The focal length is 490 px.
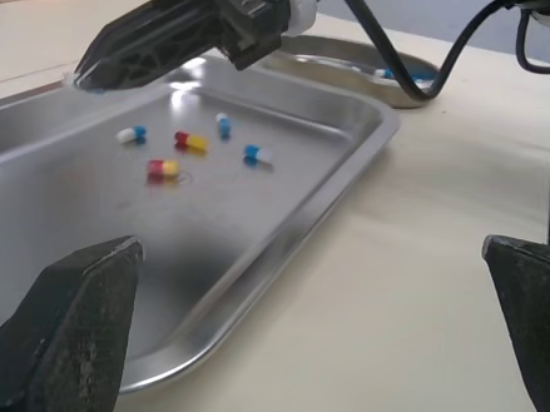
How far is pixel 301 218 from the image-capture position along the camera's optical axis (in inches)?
8.90

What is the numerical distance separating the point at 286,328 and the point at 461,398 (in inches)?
2.56

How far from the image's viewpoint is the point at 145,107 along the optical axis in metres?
0.361

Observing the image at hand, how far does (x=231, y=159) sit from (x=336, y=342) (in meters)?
0.152

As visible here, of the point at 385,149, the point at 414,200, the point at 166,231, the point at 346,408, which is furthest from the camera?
the point at 385,149

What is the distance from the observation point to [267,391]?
16.1cm

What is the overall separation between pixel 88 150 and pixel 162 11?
111 millimetres

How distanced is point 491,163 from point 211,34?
0.221 meters

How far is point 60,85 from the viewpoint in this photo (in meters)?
0.322

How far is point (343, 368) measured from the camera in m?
0.173

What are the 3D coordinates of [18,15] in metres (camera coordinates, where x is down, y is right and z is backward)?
(-0.209, -0.282, -0.537)

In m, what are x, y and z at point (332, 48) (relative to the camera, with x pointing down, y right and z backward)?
(-0.165, 0.060, -0.516)

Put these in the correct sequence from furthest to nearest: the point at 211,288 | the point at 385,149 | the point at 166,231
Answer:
the point at 385,149, the point at 166,231, the point at 211,288

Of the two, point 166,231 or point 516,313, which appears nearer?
point 516,313

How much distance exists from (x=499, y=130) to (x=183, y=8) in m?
0.290

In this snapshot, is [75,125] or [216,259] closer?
[216,259]

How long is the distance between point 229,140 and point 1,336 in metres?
0.270

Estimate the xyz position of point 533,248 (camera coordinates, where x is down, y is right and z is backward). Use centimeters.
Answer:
(0.8, 4.6, -8.9)

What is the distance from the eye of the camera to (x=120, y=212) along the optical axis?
24.1 centimetres

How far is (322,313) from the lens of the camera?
0.195 m

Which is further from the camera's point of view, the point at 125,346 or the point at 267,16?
the point at 267,16

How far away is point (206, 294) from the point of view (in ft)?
0.639

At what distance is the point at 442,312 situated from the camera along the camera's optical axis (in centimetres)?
20.5
